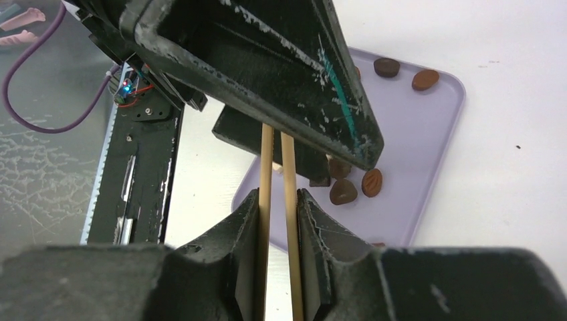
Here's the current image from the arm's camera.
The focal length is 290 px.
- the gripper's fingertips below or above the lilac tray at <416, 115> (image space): below
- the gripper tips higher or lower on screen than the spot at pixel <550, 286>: higher
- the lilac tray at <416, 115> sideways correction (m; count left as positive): -0.18
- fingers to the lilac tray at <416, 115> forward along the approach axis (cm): 21
